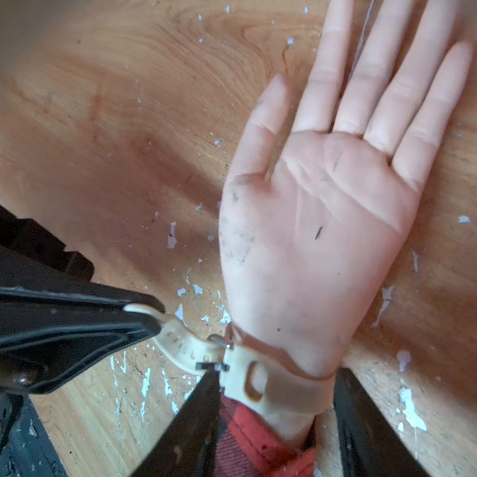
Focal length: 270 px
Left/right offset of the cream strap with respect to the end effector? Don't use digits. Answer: left nine millimetres
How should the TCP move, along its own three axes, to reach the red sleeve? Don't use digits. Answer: left ten millimetres / down thirty-one millimetres / back five millimetres
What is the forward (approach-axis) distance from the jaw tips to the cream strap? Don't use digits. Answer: eight millimetres
